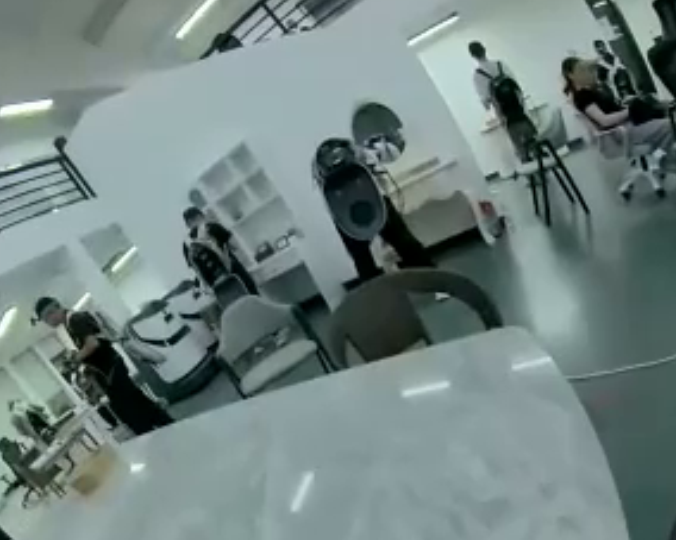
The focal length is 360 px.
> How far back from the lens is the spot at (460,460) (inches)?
13.5 in from the camera.
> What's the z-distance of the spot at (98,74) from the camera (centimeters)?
Around 490.4 cm.
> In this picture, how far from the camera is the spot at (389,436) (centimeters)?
I'd estimate 42.5 cm.
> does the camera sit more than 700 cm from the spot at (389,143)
No
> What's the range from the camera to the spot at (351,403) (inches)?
Depth: 21.2 in.
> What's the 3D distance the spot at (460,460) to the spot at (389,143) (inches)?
Roughly 140.1 in in a straight line.
